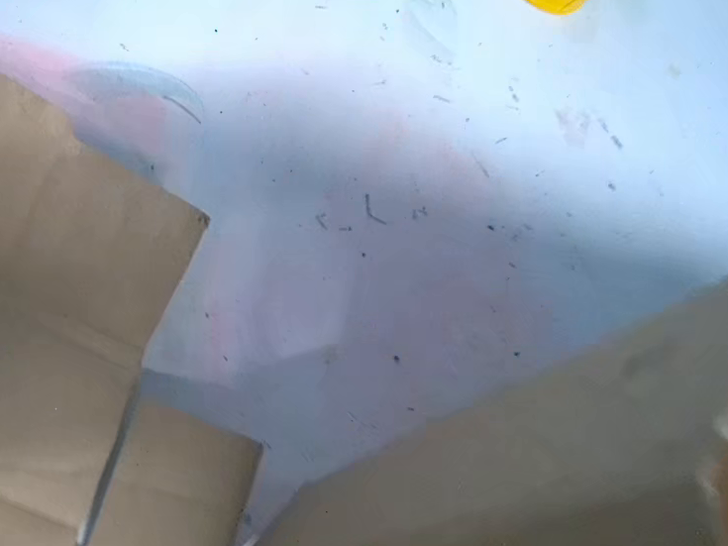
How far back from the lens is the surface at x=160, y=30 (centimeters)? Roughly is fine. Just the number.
27
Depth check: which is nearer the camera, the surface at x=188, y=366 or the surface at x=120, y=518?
surface at x=120, y=518
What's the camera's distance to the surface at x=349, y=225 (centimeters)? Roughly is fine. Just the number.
30
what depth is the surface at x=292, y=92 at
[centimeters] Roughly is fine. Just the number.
31
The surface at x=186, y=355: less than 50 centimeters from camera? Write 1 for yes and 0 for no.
1
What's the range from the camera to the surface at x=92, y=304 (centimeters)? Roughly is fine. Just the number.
20
